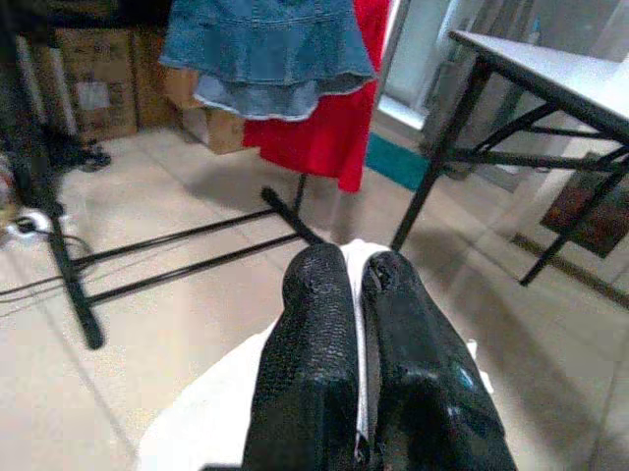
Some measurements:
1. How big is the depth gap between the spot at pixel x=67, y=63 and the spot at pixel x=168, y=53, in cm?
Looks like 34.8 cm.
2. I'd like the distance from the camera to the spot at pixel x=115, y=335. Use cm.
It's about 84.7 cm away.
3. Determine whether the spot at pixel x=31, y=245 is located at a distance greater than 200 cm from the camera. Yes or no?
No.
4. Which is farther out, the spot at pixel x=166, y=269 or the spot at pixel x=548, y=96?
Probably the spot at pixel x=166, y=269.
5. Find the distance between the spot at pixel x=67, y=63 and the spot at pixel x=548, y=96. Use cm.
About 125.3 cm, straight-line.
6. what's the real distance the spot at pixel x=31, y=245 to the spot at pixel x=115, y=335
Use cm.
I get 34.7 cm.
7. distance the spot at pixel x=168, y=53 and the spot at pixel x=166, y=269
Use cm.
Around 50.3 cm, point to point.
